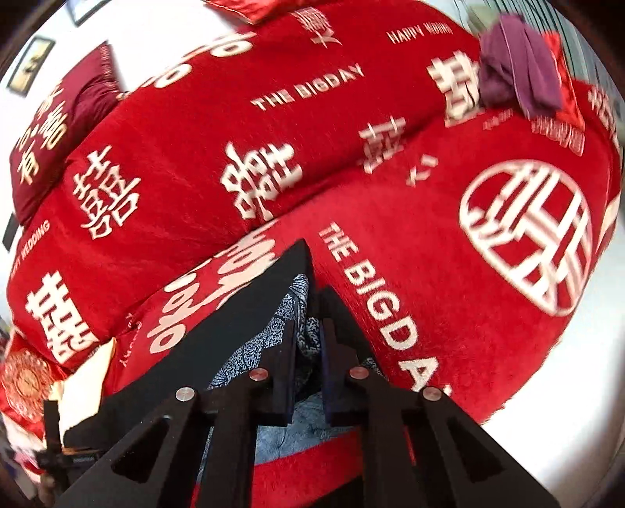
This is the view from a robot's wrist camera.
Input: From this vantage point, how far off is the bedspread located at x=391, y=176? Answer in centimeters. Just the number. Don't guess: give missing if it isn't shown.
Output: 48.9
